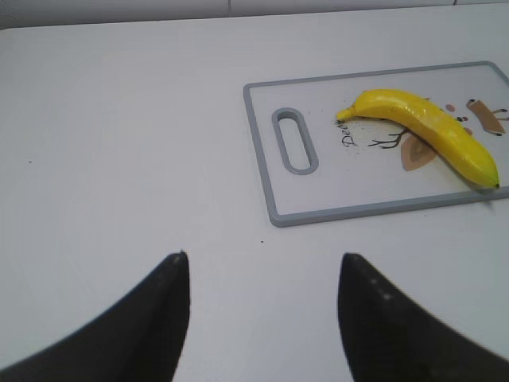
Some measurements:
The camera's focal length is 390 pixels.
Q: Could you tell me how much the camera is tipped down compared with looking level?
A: about 53°
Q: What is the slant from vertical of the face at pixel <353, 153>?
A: about 90°
